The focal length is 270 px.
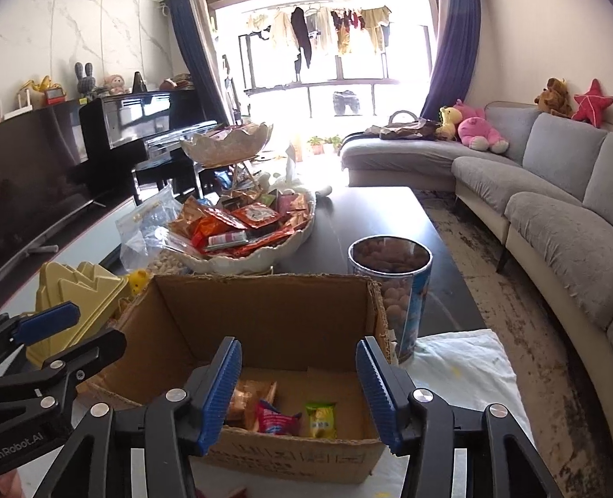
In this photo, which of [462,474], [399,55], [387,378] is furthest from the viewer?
[399,55]

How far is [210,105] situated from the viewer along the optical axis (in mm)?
2233

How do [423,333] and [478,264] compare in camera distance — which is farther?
[478,264]

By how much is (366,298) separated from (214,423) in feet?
0.622

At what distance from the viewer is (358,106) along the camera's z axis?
3574 millimetres

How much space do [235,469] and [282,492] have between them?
0.171 ft

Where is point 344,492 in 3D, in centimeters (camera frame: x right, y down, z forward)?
(3.8, 22.7, 17.8)

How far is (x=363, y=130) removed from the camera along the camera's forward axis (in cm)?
219.5

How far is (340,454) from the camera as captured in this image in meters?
0.120

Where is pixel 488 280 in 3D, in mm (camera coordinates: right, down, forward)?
(820, 125, 1023)

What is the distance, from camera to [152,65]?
1861 mm

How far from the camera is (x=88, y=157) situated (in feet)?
4.273

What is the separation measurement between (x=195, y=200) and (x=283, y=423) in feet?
1.441

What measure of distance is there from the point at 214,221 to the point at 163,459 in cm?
46.4

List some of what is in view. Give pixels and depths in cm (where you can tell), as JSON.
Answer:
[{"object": "green-yellow packet", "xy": [321, 420]}, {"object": "pink packet", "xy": [275, 422], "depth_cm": 22.3}]

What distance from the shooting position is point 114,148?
4.191 feet

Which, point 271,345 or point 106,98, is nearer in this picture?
point 271,345

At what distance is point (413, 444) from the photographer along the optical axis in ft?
0.189
